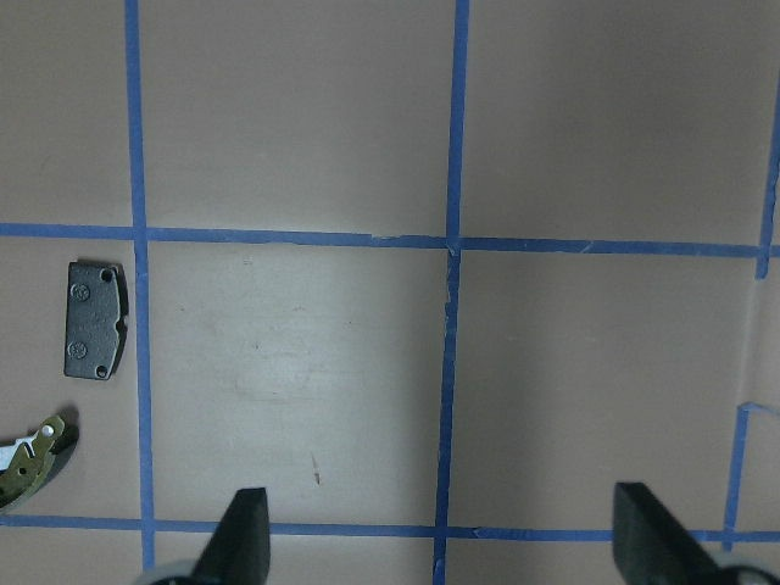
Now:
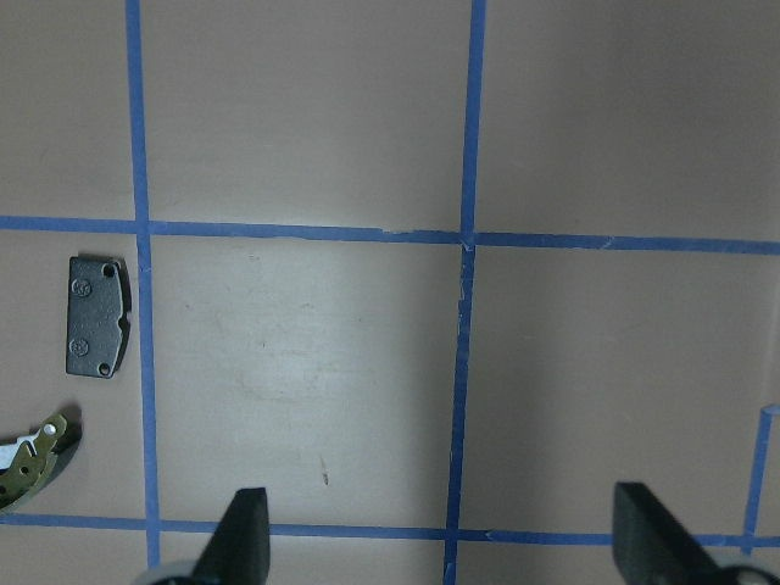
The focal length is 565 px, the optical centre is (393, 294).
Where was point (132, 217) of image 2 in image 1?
[129, 224]
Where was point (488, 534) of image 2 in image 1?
[476, 531]
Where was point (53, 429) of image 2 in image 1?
[50, 430]
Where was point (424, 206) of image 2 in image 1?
[411, 212]
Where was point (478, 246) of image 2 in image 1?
[463, 251]
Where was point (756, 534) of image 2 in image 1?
[736, 529]
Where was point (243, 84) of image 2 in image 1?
[237, 96]
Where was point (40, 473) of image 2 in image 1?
[38, 474]
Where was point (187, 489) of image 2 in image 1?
[181, 489]
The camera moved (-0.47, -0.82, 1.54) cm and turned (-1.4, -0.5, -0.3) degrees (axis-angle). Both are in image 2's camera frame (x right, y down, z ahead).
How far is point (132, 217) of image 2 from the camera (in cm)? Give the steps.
Match in image 1: (129, 224)
Lens distortion: small
Corrected for the turn = (129, 224) rotated by (1.4, 0.5, 0.3) degrees = (135, 209)
Shift in y = 209 - 217 = -8 px, too small to triangulate
Depth: about 41.5 cm
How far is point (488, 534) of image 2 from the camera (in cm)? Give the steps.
Match in image 1: (476, 531)
Lens distortion: small
Corrected for the turn = (476, 531) rotated by (1.4, 0.5, 0.3) degrees = (479, 516)
Shift in y = 516 - 534 = -18 px
Pixels from centre = 516 - 294 = 222 px
Depth = (focal length * move down - pixels from centre * move ahead) / shift = (565 * (-0.82) - 222 * 1.54) / (-18) = (-463.3 - 341.88) / (-18) = -805.18 / (-18) = 44.7 cm
